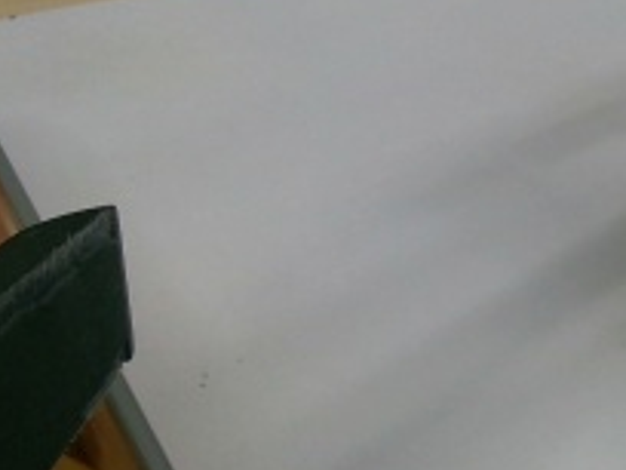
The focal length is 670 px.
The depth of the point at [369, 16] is 428mm.
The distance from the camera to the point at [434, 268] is 300mm.
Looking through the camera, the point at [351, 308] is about 283mm away.
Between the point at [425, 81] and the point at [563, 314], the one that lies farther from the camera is the point at [425, 81].
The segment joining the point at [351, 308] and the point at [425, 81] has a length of 170mm.
